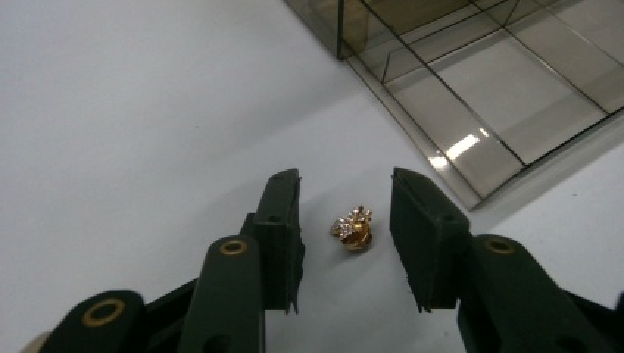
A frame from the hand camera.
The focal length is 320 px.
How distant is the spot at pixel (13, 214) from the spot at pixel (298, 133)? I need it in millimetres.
114 mm.

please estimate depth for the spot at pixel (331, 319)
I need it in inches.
4.0 in.

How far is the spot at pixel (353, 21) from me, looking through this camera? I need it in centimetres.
13.5 cm.

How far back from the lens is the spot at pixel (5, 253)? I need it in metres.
0.115 m.

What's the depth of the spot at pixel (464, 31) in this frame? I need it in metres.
0.160 m.

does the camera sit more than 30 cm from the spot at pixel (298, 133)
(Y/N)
N.

